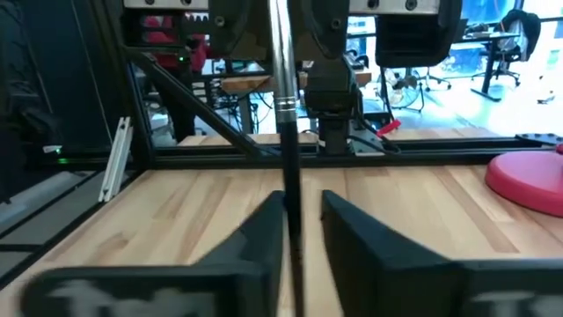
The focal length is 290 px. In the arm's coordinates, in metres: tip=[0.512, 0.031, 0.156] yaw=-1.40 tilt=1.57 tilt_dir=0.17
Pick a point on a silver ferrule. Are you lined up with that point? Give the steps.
Silver ferrule: at (286, 92)
Going straight down, the gripper lands at: (307, 204)
Gap right in the picture ≈ -0.004 m
Gap up in the picture ≈ -0.006 m (measured parallel to the ground, though from here the point appears above the landing spot)
Picture right, in the arm's axes = (cos(yaw), sin(yaw)) = (cos(-1.40), sin(-1.40)) = (0.170, -0.985)
Picture up, in the arm's axes = (-sin(yaw), cos(yaw)) = (0.985, 0.170)
Move = gap right × picture right + gap up × picture up = -0.004 × (0.170, -0.985) + (-0.006) × (0.985, 0.170) = (-0.007, 0.003) m
Target = tip + move = (0.512, 0.031) + (-0.007, 0.003) = (0.505, 0.034) m
Length of the move = √((-0.007)² + 0.003²) = 0.008 m
Lined up (within 0.02 m)? 0.008 < 0.02, so yes
